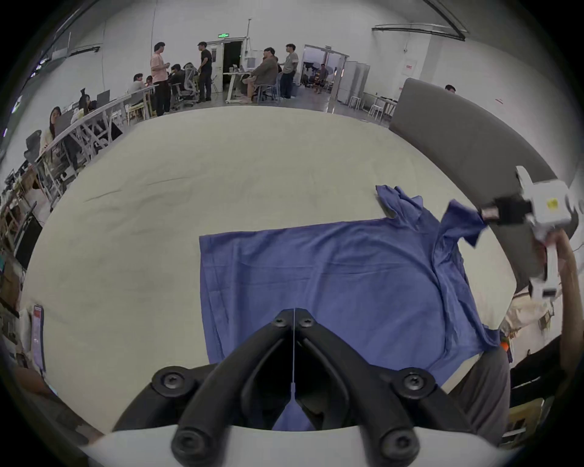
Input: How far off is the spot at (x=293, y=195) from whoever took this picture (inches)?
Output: 14.2 in.
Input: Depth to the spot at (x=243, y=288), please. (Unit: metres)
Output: Around 0.224 m.
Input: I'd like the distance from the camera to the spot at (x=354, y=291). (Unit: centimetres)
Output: Approximately 24.1 cm.
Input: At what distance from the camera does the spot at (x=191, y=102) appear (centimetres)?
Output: Maybe 294.6 cm.
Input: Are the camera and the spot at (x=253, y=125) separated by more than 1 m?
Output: no
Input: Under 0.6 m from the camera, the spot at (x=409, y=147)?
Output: no
